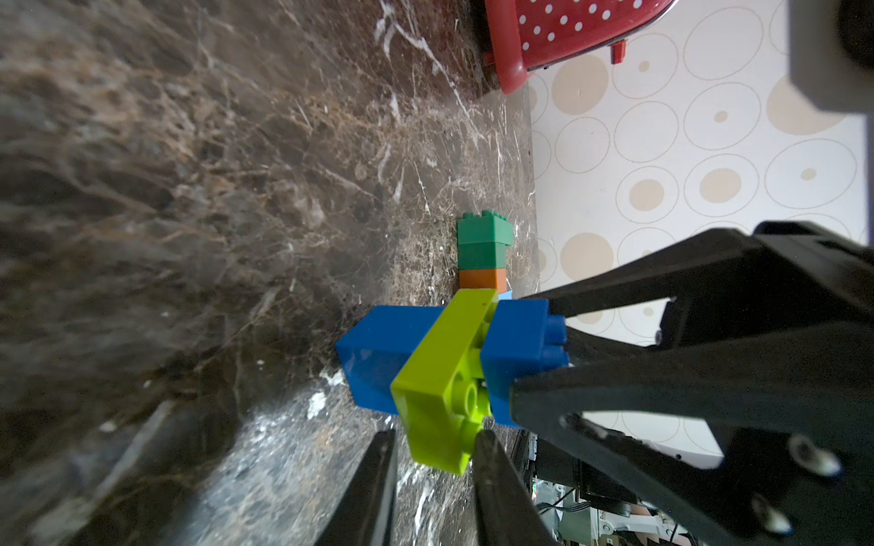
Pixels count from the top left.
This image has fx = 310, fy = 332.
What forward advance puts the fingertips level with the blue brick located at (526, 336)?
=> 2.0 centimetres
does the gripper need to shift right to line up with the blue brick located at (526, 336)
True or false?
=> True
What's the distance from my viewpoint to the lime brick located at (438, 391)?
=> 8.9 centimetres
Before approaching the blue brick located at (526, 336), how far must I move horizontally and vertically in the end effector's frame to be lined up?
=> Right: 3.1 centimetres, then up: 2.4 centimetres
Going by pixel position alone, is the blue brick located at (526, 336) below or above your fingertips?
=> Above
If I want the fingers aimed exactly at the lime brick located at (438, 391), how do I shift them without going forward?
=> Right: 0.2 centimetres, then up: 1.9 centimetres
